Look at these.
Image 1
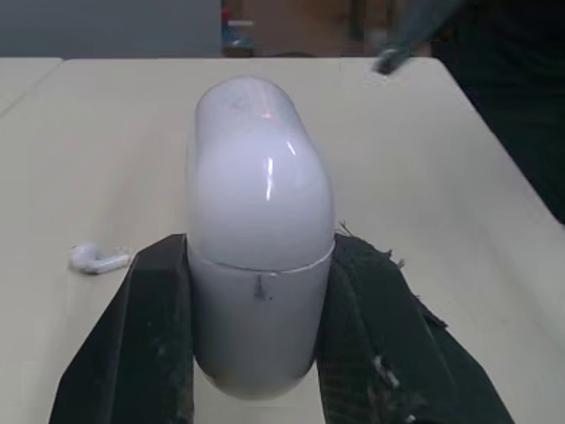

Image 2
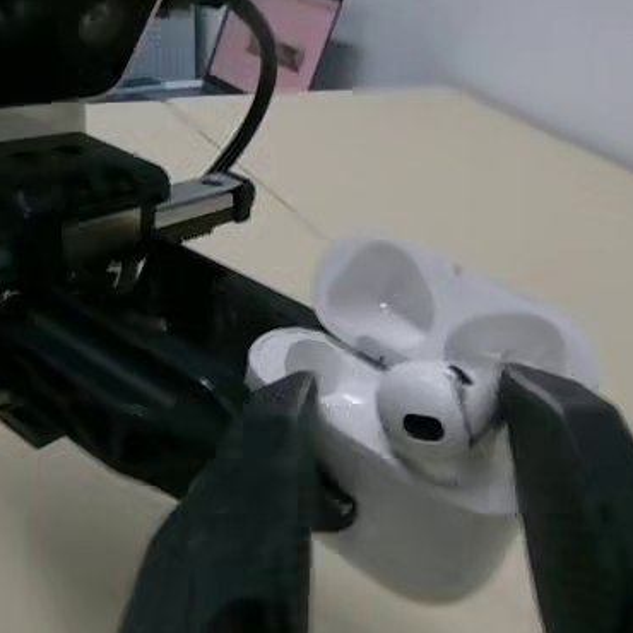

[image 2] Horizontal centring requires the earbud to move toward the left.
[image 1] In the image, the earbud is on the left.
